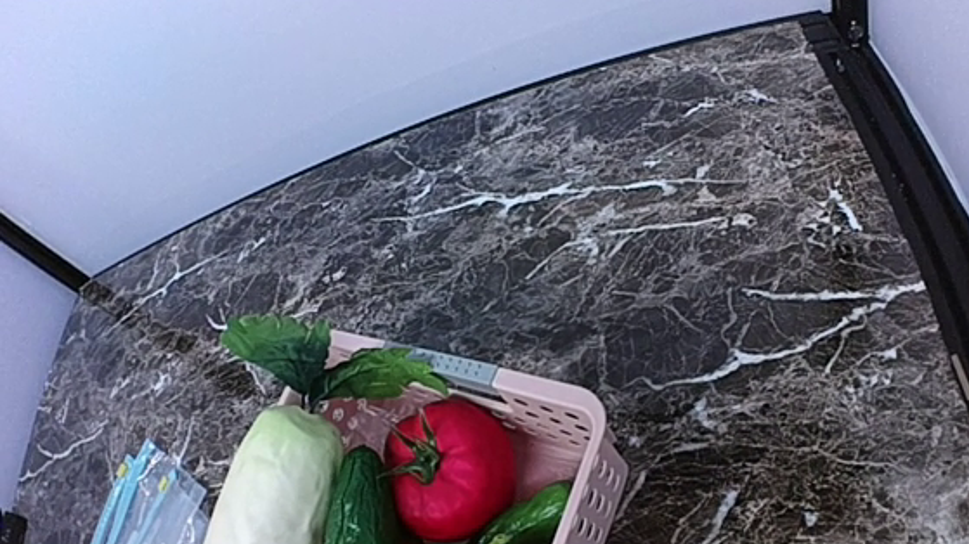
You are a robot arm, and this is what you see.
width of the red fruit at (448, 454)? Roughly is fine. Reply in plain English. Looks like 66 mm.
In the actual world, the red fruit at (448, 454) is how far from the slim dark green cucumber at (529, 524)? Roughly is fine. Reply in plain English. The distance is about 56 mm.
